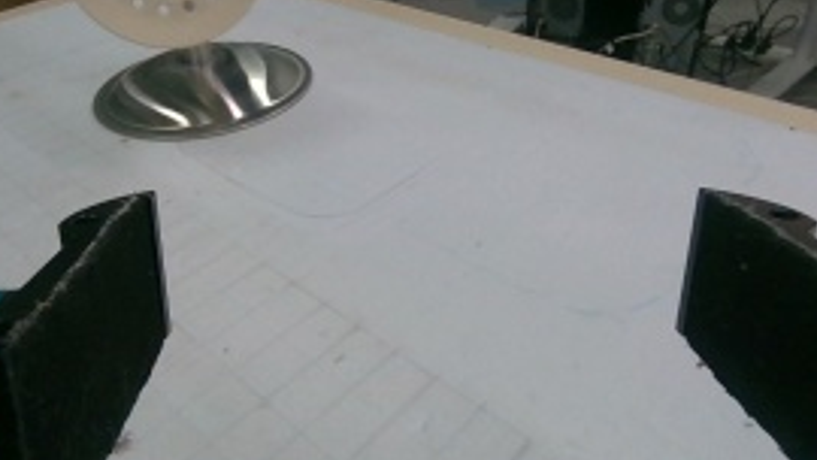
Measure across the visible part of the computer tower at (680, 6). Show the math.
Actual size: about 13.1 cm
Opposite edges: (650, 0), (706, 12)
Size in pixels = sqrt((706 - 650)^2 + (12 - 0)^2) = 57 px
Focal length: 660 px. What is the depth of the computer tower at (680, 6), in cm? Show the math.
Depth = focal length * actual size / size in pixels = 660 * 13.1 / 57 = 151.7 cm
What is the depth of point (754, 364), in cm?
8.5
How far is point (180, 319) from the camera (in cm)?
26.7
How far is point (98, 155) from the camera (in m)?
0.383
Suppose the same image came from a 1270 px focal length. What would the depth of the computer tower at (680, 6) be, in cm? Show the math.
Depth = focal length * actual size / size in pixels = 1270 * 13.1 / 57 = 291.9 cm
